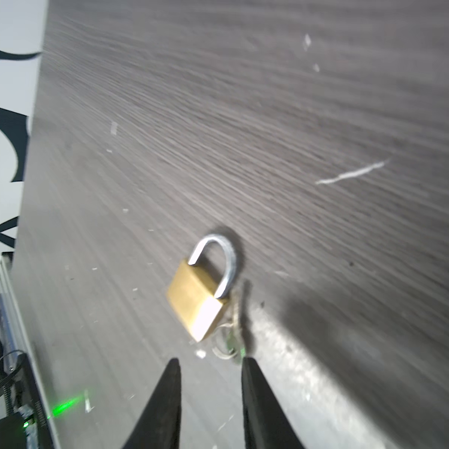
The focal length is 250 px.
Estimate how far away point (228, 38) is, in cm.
13.4
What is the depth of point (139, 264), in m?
0.187
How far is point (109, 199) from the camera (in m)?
0.217
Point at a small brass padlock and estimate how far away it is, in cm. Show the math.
Position in the image: (195, 293)
Edge pixels: (183, 325), (226, 237)
Span in the image = √((226 − 183)² + (325 − 237)²) = 98 px
Actual span ≈ 5.3 cm
Distance from the camera = focal length × actual span ÷ span in the image = 250 × 5.3 ÷ 98 = 13.5 cm
